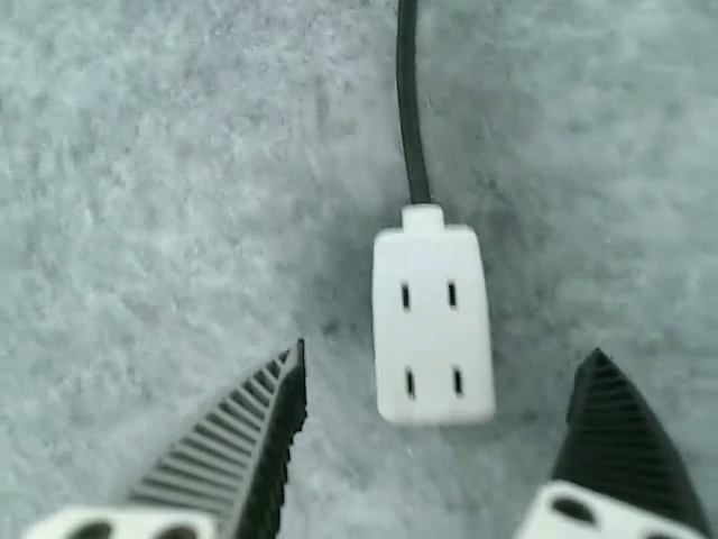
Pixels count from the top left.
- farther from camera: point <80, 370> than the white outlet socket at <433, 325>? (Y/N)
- Y.
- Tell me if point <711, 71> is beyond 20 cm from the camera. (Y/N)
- N.
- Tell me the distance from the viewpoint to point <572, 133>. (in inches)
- About 5.8 in.
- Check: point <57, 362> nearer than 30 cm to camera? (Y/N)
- Y.
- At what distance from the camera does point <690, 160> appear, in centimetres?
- About 14.3 cm.
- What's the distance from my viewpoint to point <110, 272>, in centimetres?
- About 16.6 cm.
